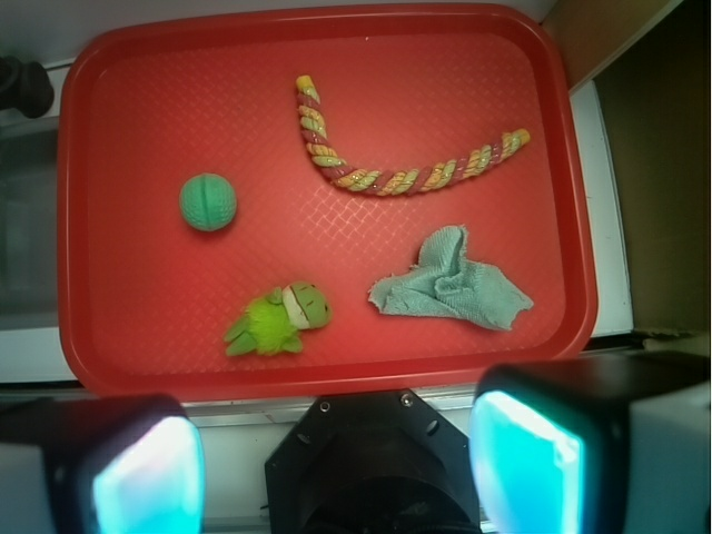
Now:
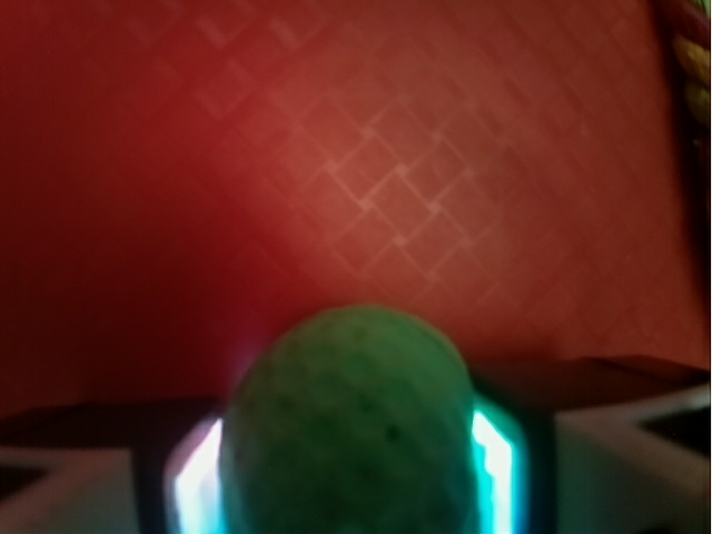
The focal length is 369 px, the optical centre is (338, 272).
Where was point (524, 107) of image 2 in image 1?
[252, 124]
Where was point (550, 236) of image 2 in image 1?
[262, 151]
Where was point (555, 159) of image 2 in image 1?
[262, 134]
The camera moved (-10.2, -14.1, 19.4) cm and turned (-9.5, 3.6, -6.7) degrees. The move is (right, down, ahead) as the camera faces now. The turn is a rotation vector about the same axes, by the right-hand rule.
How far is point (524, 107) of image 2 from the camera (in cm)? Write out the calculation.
Same point in image 1: (252, 124)
Lens distortion: too large to triangulate
Estimated depth ≈ 6.5 cm
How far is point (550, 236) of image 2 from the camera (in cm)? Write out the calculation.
Same point in image 1: (262, 151)
Lens distortion: small
Corrected for the turn = (262, 151) rotated by (9.5, -3.6, 6.7) degrees = (251, 66)
Shift in x = 251 - 550 = -299 px
Pixels from centre = 251 - 338 = -87 px
Depth = (focal length × move right - pixels from centre × move ahead) / shift = (369 × (-10.2) - (-87) × 19.4) / (-299) = (-3763.8 - (-1687.8)) / (-299) = -2076 / (-299) = 6.9 cm
